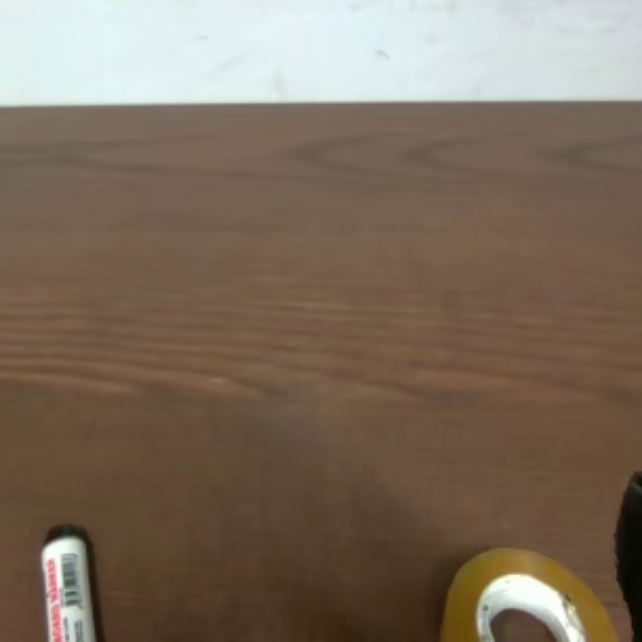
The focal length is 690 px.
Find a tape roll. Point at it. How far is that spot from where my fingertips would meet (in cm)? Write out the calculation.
Where the fingertips would meet: at (287, 506), depth ~ 9.5 cm
Tape roll: at (510, 579), depth ~ 23.2 cm
Ahead = object depth - fingertip depth = 23.2 - 9.5 = 13.7 cm
Right of the fingertips ~ 7.5 cm
Down from the fingertips ~ 7.4 cm
Straight-line distance = sqrt(ahead**2 + right**2 + down**2) = sqrt(13.7**2 + 7.5**2 + 7.4**2) = 17.3 cm
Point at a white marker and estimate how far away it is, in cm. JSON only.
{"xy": [70, 588], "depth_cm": 24.0}
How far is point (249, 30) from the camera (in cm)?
56.9
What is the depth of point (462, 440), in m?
0.30
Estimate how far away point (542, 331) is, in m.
0.36
